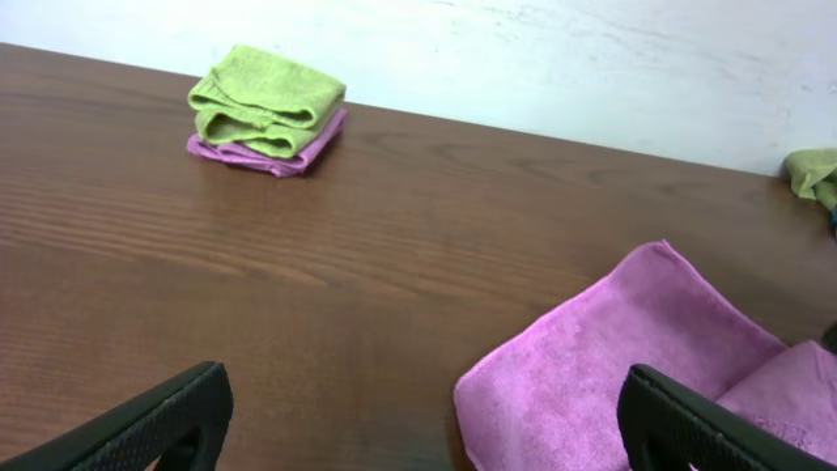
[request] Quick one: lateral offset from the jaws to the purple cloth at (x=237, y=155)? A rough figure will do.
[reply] 7 inches left.
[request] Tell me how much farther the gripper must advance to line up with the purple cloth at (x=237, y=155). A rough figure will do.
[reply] Approximately 13 inches.
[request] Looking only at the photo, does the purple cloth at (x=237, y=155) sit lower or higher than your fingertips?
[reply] Higher.
